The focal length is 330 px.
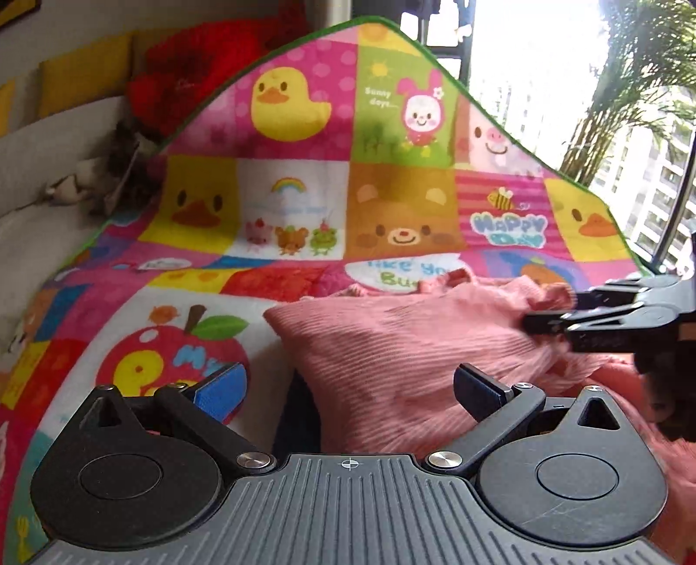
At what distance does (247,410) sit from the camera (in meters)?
0.207

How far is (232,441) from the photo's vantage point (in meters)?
0.067

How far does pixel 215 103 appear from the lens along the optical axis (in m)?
0.444

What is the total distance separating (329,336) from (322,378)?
0.028m

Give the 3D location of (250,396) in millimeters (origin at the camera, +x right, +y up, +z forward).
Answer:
(-70, -78, 217)

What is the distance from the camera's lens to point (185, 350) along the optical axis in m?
0.240

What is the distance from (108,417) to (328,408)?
12.5 centimetres

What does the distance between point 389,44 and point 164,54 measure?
737 mm

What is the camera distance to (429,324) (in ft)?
0.698

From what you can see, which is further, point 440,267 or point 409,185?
point 409,185

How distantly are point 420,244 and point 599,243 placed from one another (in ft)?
1.124

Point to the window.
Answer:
[543, 87]

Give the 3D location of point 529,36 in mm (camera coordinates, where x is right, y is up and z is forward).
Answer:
(1359, 1894, 1611)

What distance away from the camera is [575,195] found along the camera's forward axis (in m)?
0.511

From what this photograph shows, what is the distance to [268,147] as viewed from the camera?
46.1cm

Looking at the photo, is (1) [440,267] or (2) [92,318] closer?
(2) [92,318]

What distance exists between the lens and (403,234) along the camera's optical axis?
529mm

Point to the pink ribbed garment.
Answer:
(392, 348)

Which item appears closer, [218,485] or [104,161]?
[218,485]
